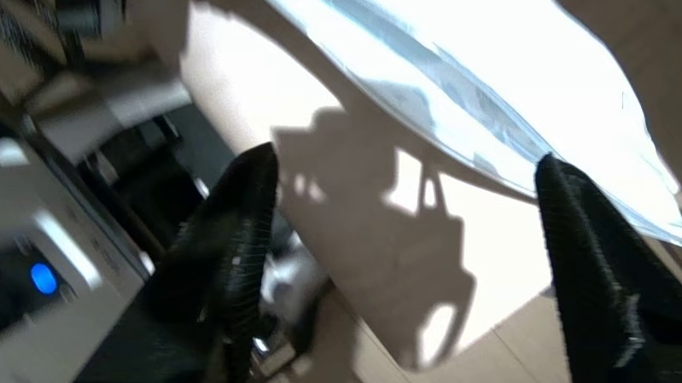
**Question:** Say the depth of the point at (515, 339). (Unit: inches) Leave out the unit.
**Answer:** 44.7

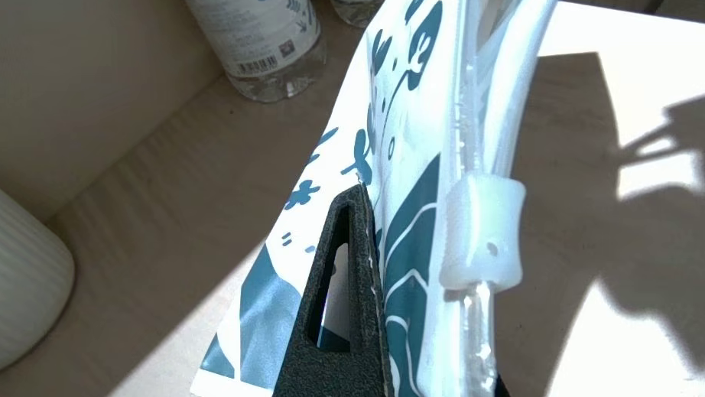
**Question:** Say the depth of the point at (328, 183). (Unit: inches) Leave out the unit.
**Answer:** 5.4

